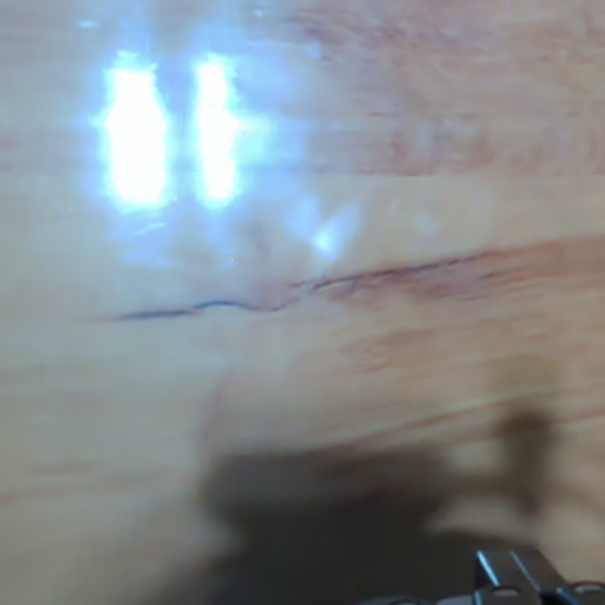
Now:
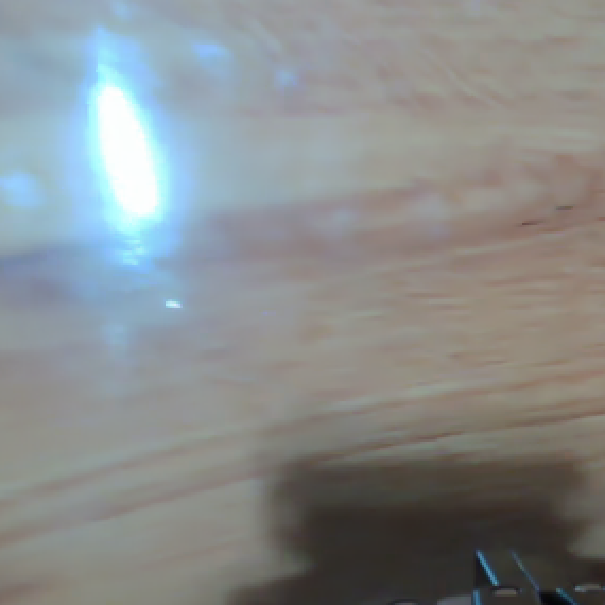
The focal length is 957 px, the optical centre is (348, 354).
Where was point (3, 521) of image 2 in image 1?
[394, 444]
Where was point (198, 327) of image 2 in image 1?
[529, 318]
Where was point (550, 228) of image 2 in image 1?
out of view
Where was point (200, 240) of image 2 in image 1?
[536, 259]
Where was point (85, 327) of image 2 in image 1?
[457, 316]
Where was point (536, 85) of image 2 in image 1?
out of view
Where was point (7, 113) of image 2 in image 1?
[419, 169]
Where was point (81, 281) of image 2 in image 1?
[457, 284]
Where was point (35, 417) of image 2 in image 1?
[419, 375]
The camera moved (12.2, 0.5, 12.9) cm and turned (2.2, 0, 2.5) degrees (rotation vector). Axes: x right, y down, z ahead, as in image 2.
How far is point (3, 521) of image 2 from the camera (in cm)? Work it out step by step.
Match in image 1: (394, 444)
Lens distortion: small
Corrected for the turn = (394, 444) rotated by (-2.2, 0, -2.5) degrees = (399, 479)
Shift in x = 399 - 3 = 396 px
Pixels from centre = 399 - 348 = 51 px
Depth = (focal length * move right - pixels from centre * move ahead) / shift = (957 * 12.2 - 51 * 12.9) / 396 = (11675.4 - 657.9) / 396 = 11017.5 / 396 = 27.8 cm
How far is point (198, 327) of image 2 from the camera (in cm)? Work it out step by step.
Match in image 1: (529, 318)
Lens distortion: small
Corrected for the turn = (529, 318) rotated by (-2.2, 0, -2.5) degrees = (528, 347)
Shift in x = 528 - 198 = 330 px
Pixels from centre = 528 - 348 = 180 px
Depth = (focal length * move right - pixels from centre * move ahead) / shift = (957 * 12.2 - 180 * 12.9) / 330 = (11675.4 - 2322) / 330 = 9353.4 / 330 = 28.3 cm
